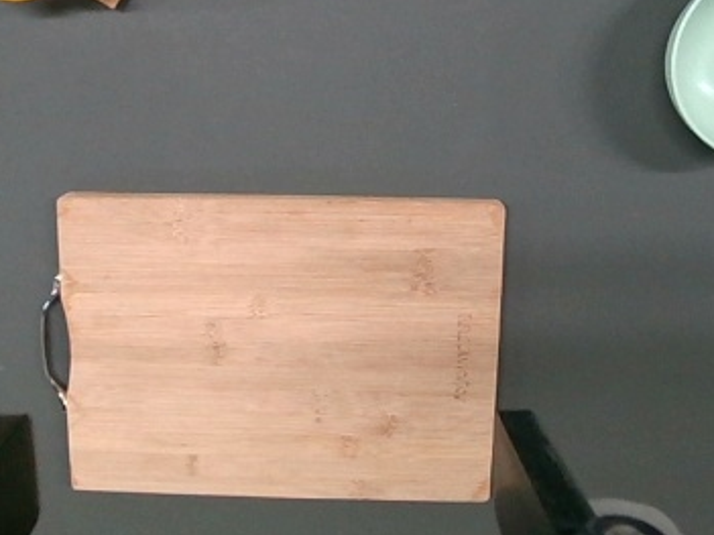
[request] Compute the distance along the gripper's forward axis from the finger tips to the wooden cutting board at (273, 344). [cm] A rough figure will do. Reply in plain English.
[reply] Roughly 42 cm ahead of the tips.
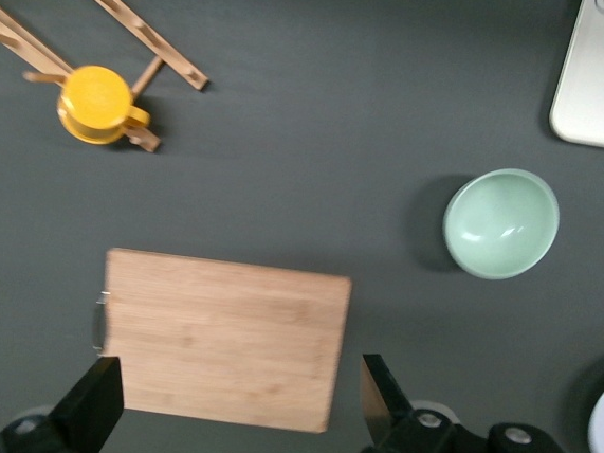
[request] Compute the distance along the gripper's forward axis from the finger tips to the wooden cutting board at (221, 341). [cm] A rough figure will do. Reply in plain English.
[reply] Roughly 40 cm ahead of the tips.
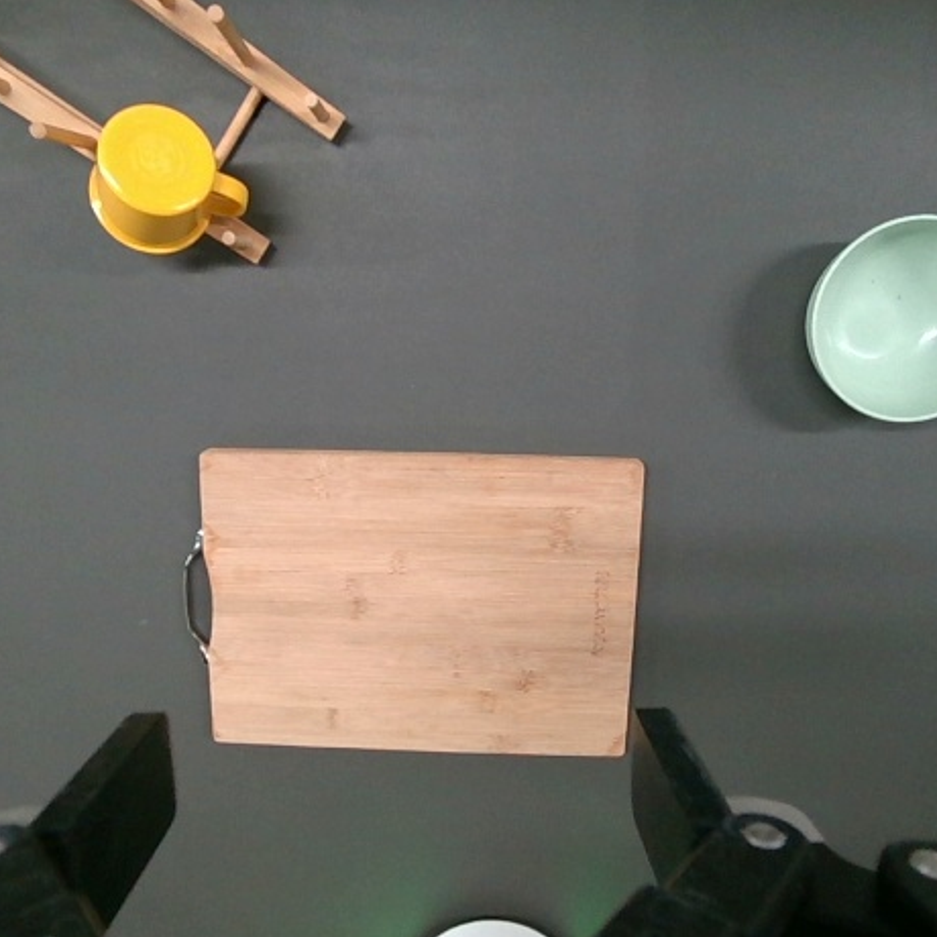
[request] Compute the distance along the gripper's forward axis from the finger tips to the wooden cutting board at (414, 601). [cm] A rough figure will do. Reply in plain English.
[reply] Roughly 44 cm ahead of the tips.
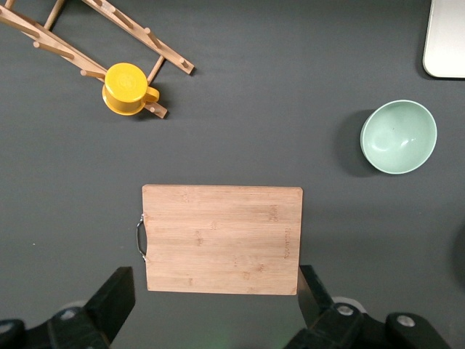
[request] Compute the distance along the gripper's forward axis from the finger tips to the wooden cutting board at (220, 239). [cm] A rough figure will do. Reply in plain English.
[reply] Roughly 42 cm ahead of the tips.
